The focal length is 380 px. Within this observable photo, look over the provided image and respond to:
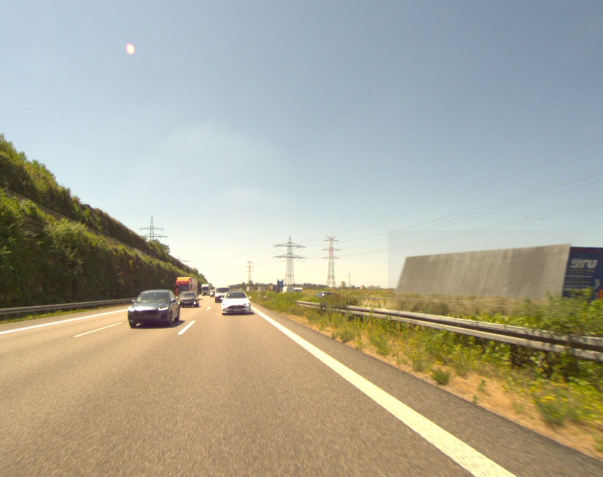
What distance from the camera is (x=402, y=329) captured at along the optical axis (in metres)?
11.3

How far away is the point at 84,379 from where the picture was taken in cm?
628

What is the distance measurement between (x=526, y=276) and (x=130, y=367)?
912 inches

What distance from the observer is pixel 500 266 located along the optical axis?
2636 centimetres

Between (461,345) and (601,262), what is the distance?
596 inches

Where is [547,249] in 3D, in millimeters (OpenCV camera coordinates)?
(12454, 818, 23033)

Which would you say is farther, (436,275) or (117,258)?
(117,258)

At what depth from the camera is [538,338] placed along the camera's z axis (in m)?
6.48

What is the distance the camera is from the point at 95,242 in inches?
1710

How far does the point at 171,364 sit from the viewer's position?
25.7 ft

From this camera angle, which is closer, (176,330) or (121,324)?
(176,330)

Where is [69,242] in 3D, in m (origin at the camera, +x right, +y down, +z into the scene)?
(-24.47, 0.13, 36.08)

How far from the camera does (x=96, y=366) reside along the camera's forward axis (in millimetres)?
7462

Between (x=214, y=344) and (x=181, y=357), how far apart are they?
216 centimetres

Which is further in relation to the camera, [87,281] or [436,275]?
[87,281]

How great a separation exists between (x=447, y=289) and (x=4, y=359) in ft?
97.7

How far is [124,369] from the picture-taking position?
7345mm

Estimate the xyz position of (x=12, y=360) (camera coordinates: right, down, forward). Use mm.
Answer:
(-7274, 2978, 7958)

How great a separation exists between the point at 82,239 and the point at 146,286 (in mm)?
30404

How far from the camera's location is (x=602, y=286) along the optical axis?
20.5 m

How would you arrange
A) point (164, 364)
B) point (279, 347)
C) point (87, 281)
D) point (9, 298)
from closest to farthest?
point (164, 364)
point (279, 347)
point (9, 298)
point (87, 281)

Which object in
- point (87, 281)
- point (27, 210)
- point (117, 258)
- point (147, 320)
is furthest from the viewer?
point (117, 258)

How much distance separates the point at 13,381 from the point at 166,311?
9.33 metres
